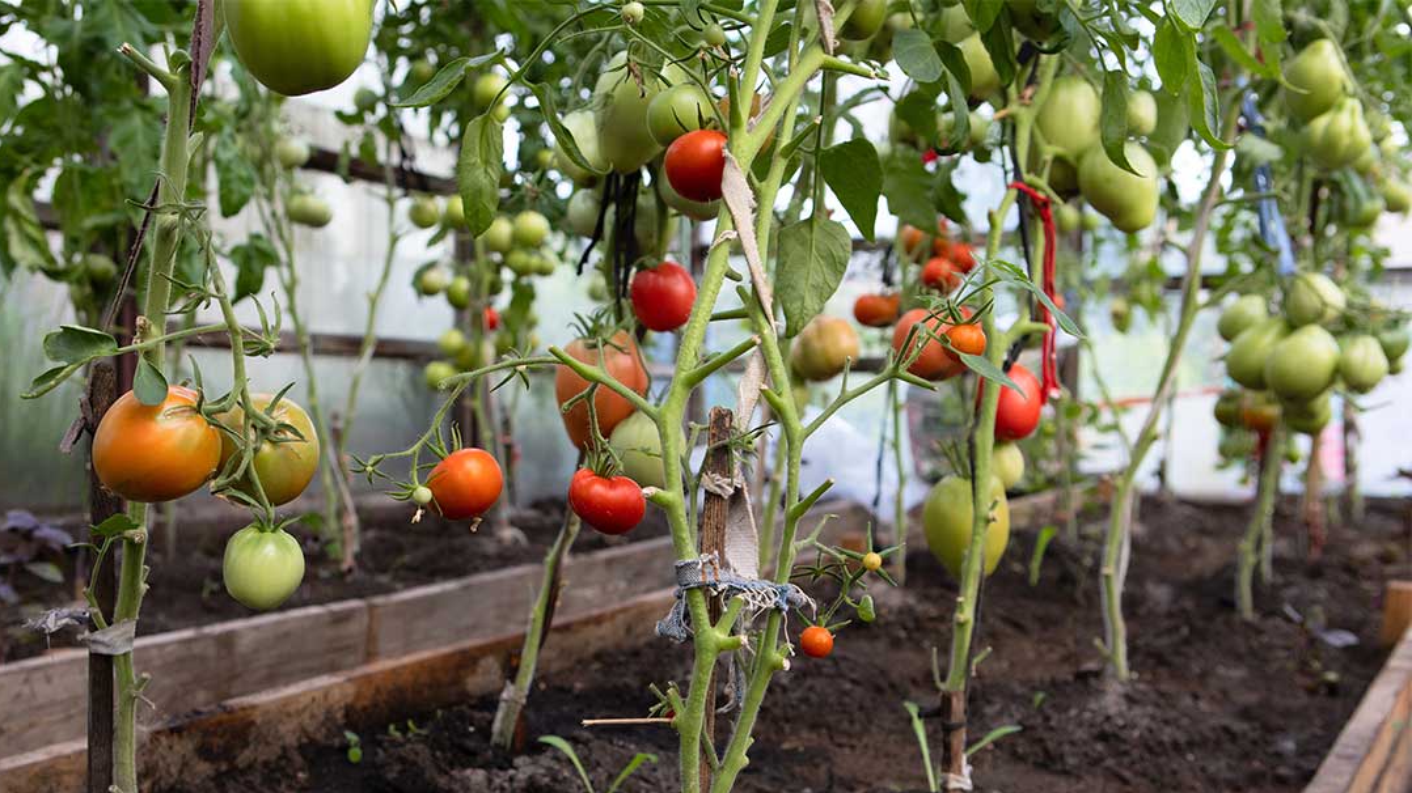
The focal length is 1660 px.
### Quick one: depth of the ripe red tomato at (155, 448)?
I'd say 33.8 in.

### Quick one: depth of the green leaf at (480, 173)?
I'd say 38.3 in.

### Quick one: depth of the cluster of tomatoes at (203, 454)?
I'd say 34.8 in.

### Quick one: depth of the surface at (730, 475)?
I'd say 37.9 in.

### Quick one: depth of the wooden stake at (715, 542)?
I'd say 37.8 in.

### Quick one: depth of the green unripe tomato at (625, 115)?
I'd say 39.3 in.

